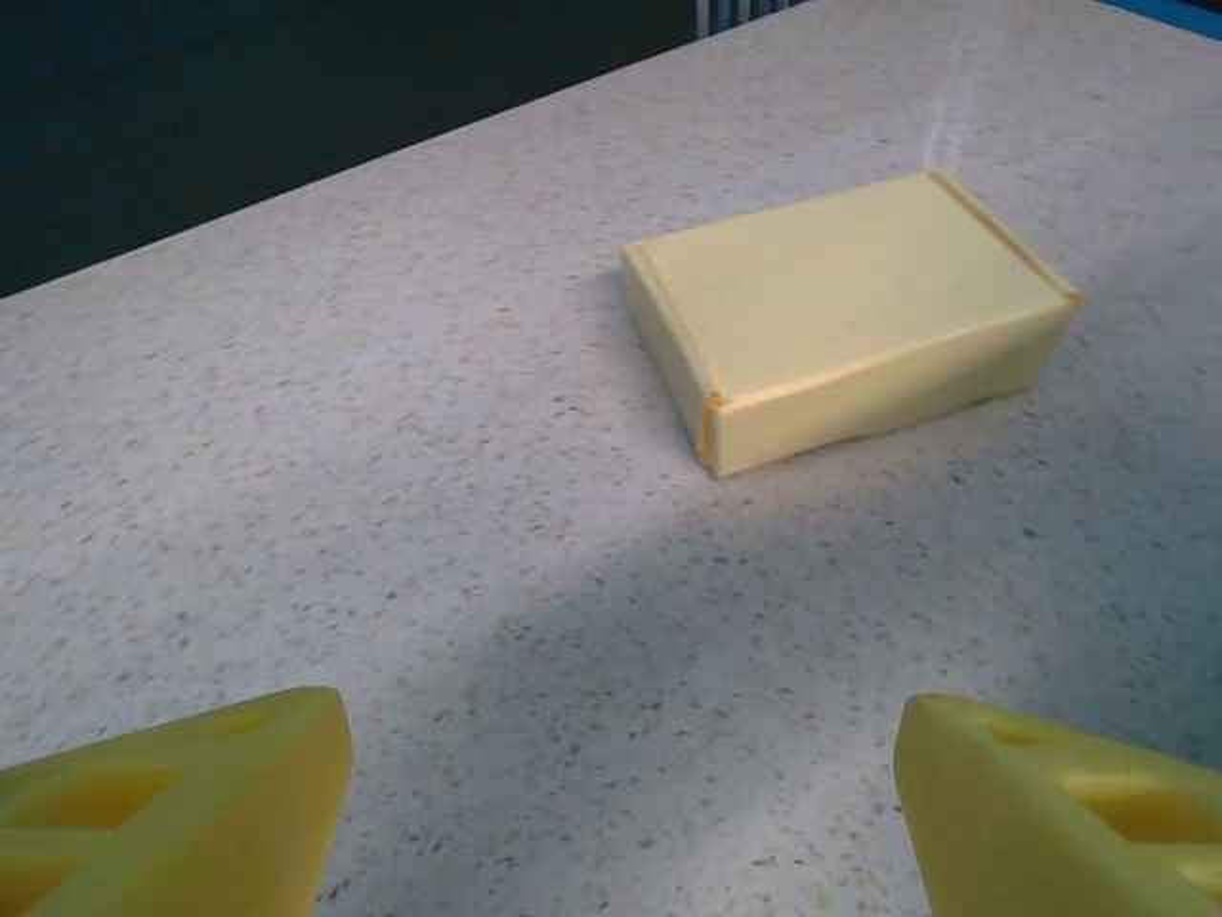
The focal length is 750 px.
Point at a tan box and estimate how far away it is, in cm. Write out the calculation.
Pixel: (881, 306)
Endpoints: (656, 364), (1042, 260)
Apparent size = sqrt((1042 - 656)^2 + (364 - 260)^2) = 400 px
Actual size ≈ 15.9 cm
Depth = focal length * actual size / apparent size = 750 * 15.9 / 400 = 29.8 cm
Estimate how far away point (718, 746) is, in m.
0.231
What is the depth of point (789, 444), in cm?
28.7
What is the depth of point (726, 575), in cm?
26.8
